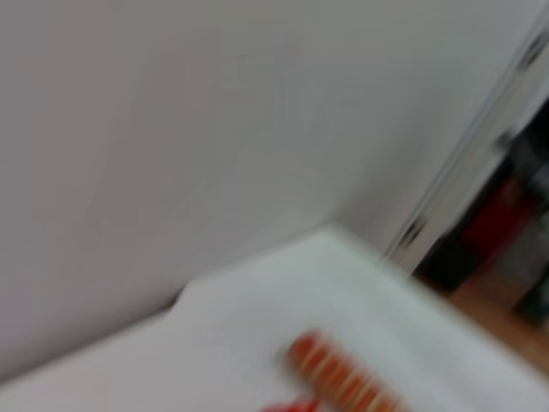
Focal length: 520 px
Which one's nearer, point (173,286) or point (389,293)?
Point (173,286) is nearer the lens.
Which has the larger distance to the camera, point (296,314) or point (152,305)?
I'd go with point (296,314).
Depth of point (160,384) from the viewer?
Its depth is about 49.8 cm.
Range to point (435,372)?
71.4 cm, roughly.
Tell me if point (139,120) is beyond 20 cm from the camera.
Yes.
What is the distance between point (296,314) and point (160,384), measured point to point?
Close to 23.8 cm.
Determine the distance from point (139,120) to point (152,305).
Estimated: 25.5 cm.
